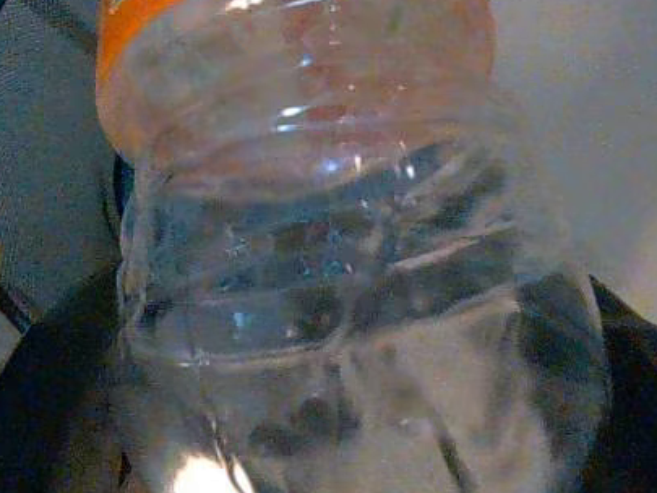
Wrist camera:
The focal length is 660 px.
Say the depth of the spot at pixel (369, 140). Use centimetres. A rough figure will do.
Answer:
about 7 centimetres
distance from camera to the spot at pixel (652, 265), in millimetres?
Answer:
about 608 millimetres
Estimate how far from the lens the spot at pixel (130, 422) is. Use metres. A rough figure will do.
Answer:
about 0.07 metres
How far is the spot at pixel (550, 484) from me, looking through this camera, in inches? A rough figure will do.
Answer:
about 3 inches
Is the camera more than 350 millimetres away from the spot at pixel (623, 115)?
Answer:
yes
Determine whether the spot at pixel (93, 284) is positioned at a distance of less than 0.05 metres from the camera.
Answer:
no
